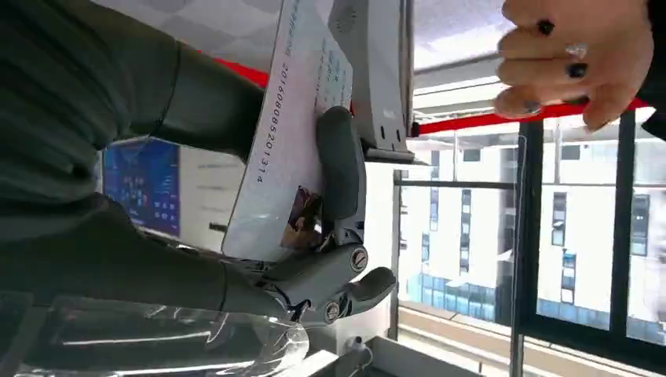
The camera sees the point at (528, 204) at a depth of 300.9cm.
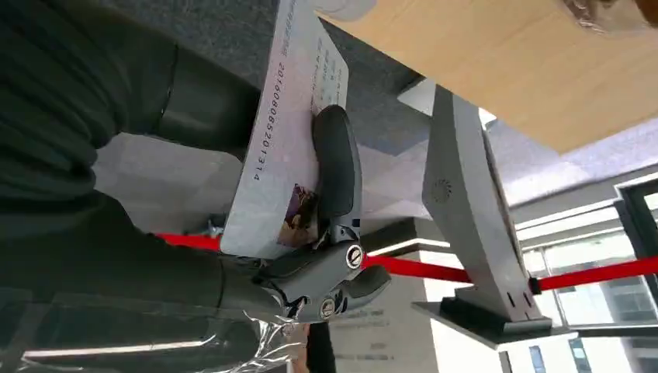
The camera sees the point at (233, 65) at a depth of 135.7cm.
